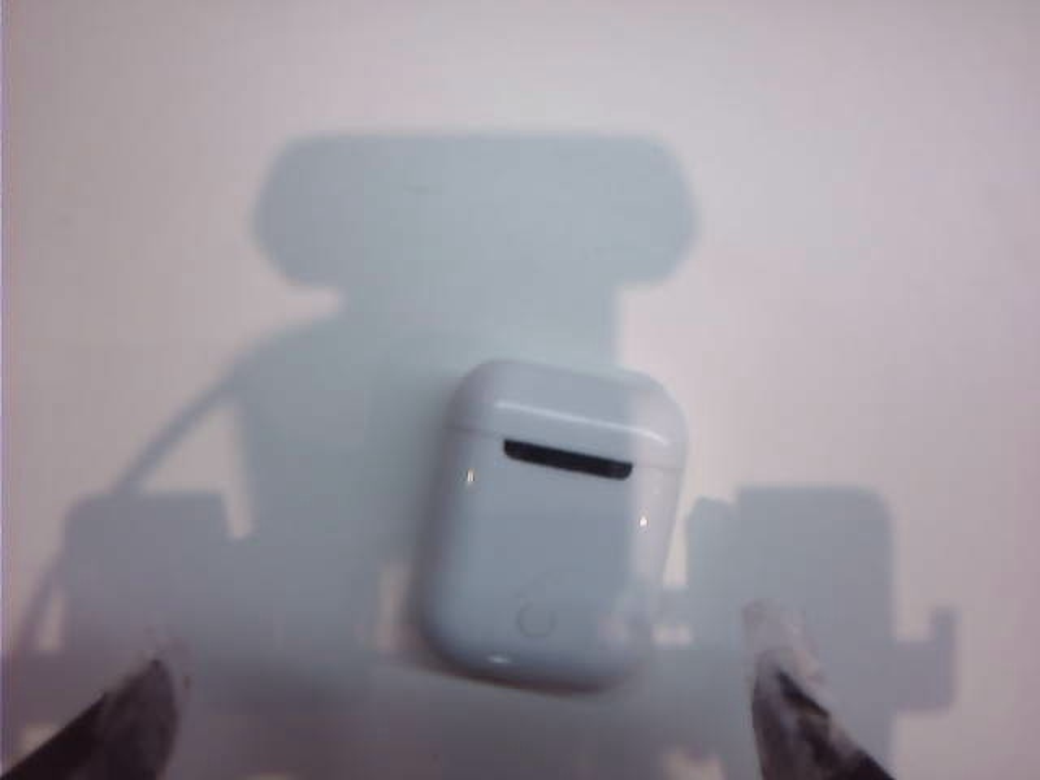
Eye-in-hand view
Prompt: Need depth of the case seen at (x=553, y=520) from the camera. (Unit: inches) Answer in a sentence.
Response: From the viewpoint of this photo, the case seen at (x=553, y=520) is 4.8 inches away.

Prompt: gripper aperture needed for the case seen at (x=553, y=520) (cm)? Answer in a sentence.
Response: The case seen at (x=553, y=520) is approximately 4.3 centimetres in width.

